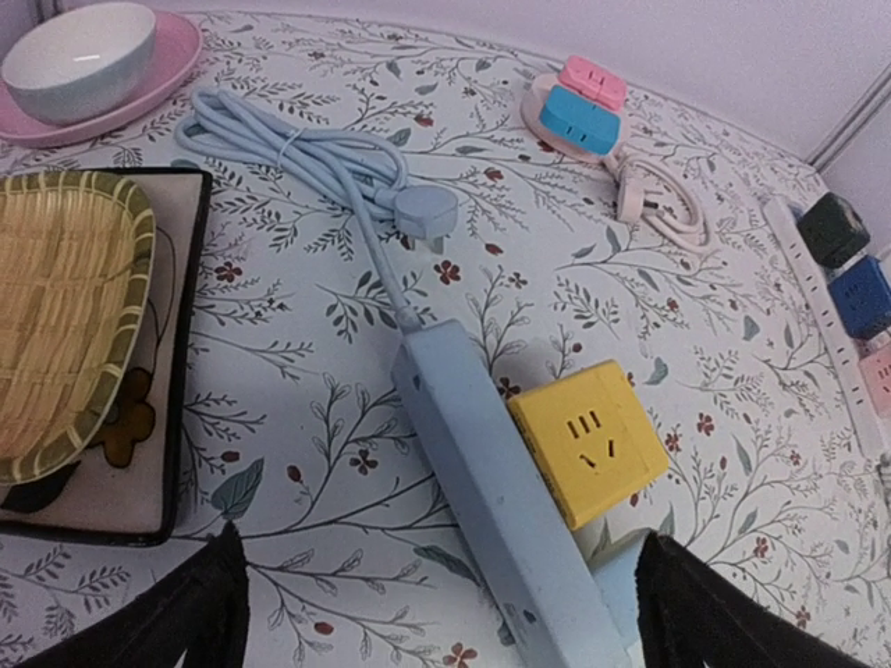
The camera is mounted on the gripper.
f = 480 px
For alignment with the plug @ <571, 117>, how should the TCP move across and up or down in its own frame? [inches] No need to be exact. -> To center the plug @ <571, 117> on the tool axis, the gripper moves 4 in right and 4 in up.
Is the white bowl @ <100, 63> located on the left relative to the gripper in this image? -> Yes.
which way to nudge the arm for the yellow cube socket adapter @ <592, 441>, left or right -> That's right.
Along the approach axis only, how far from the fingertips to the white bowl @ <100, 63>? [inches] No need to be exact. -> 8 in.
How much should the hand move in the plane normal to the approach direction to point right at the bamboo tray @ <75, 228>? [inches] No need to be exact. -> The gripper should go 8 in left and 2 in up.
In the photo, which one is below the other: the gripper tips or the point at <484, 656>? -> The point at <484, 656> appears below the gripper tips in the photo.
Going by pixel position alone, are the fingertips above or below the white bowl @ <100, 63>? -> The fingertips appear below the white bowl @ <100, 63> in the shot.
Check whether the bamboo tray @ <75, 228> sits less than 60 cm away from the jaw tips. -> Yes.
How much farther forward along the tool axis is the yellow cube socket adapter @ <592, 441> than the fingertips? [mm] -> 84 mm ahead.
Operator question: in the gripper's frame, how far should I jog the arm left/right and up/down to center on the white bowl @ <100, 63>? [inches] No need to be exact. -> To line the gripper up with the white bowl @ <100, 63> in its own frame, it should move 8 in left and 6 in up.
